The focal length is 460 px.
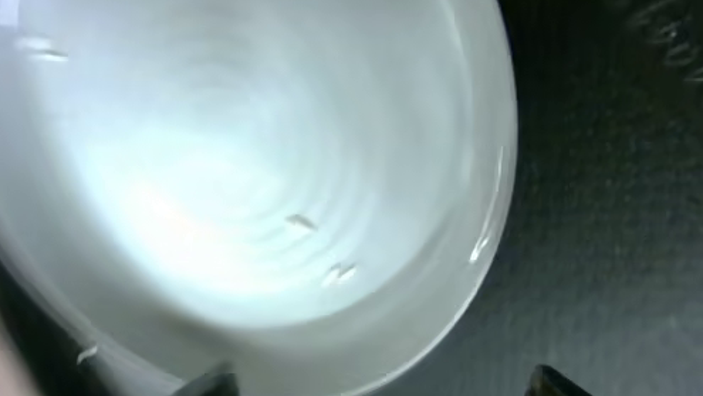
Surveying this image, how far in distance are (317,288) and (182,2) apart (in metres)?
0.104

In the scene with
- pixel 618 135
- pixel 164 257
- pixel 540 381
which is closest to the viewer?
pixel 540 381

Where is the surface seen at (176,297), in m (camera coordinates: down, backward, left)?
(0.041, -0.193, 0.072)

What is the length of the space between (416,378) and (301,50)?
0.392 ft

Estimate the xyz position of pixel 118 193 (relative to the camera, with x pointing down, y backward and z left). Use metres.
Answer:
(-0.001, -0.186, 0.090)

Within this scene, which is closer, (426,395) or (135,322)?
(426,395)

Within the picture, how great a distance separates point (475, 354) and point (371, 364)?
0.129ft

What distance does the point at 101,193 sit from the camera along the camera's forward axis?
0.619ft

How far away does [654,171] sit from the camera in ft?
0.388

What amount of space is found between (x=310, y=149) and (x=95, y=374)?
170 mm

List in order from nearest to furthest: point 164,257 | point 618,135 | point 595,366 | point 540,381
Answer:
point 540,381 → point 618,135 → point 595,366 → point 164,257

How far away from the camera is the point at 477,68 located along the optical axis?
0.412ft

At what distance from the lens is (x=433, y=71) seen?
12.9 centimetres

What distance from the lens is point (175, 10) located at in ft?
0.498

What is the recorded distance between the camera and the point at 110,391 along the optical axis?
226 mm

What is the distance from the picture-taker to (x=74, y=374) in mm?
223

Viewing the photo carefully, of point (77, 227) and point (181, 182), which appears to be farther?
point (77, 227)

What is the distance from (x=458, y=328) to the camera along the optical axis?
15.3 cm

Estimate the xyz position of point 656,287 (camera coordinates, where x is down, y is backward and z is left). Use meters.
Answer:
(0.026, -0.127, -0.089)

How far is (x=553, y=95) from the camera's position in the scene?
0.121m

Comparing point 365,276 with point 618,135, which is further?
point 365,276

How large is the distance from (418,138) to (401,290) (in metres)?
0.053

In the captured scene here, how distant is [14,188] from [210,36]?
0.367 feet
